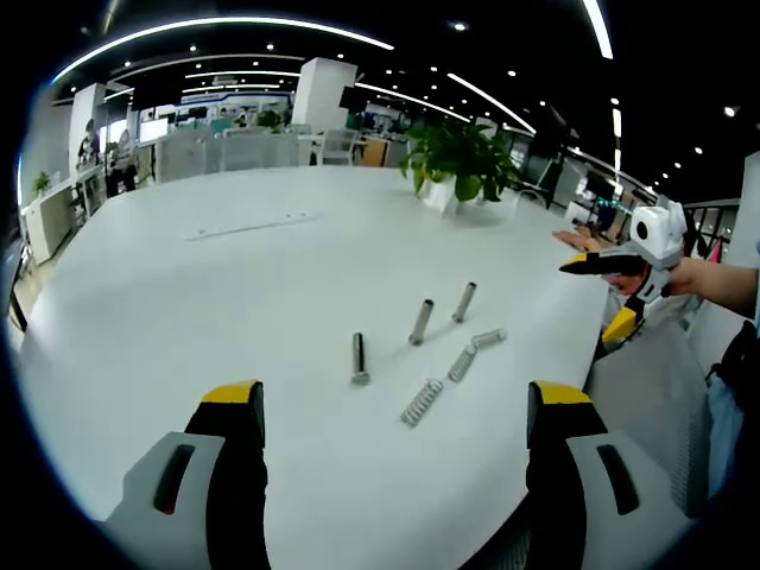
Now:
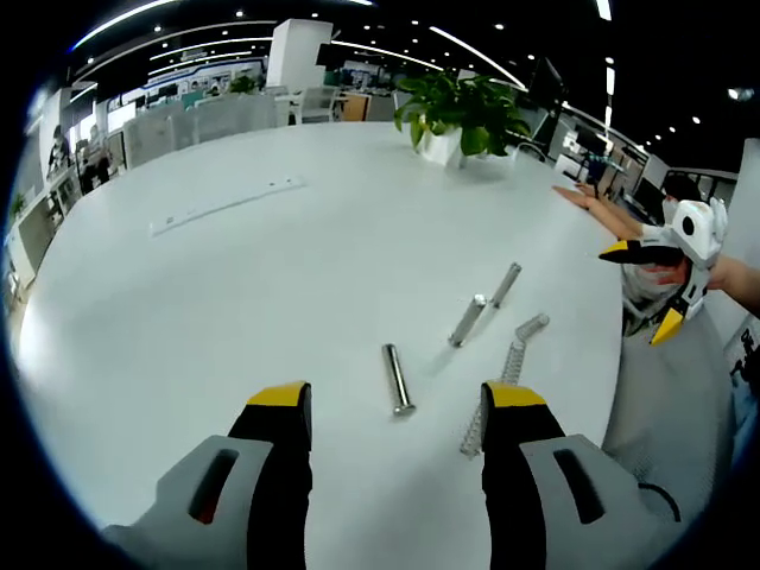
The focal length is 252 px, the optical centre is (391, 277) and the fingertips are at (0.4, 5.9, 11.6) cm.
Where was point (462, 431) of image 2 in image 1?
[404, 406]
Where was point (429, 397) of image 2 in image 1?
[383, 377]
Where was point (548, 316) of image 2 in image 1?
[507, 331]
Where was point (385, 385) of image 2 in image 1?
[350, 362]
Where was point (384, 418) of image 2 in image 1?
[344, 384]
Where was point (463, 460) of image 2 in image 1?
[404, 427]
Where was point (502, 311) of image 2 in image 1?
[464, 324]
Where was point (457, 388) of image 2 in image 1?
[407, 375]
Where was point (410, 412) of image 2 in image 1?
[365, 383]
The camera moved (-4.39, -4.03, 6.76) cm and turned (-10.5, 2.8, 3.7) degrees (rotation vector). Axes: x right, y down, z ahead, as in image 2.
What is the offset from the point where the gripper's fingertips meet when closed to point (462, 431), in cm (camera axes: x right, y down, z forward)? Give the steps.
Same point in image 1: (404, 406)
Lens distortion: too large to triangulate
Depth ≈ 16.0 cm
Right of the camera ≈ 5.4 cm
Down from the camera ≈ 11.7 cm
Offset = (right, down, depth) - fingertips = (5.4, 11.7, 16.0) - (0.4, 5.9, 11.6) = (5.0, 5.8, 4.4) cm
If I closed now, would that point be between the fingertips? no
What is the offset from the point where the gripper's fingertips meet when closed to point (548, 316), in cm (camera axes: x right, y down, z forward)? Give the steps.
Same point in image 1: (507, 331)
Lens distortion: too large to triangulate
Depth ≈ 25.1 cm
Right of the camera ≈ 18.3 cm
Down from the camera ≈ 4.5 cm
Offset = (right, down, depth) - fingertips = (18.3, 4.5, 25.1) - (0.4, 5.9, 11.6) = (17.9, -1.4, 13.5) cm
If I closed now, would that point be between the fingertips? no
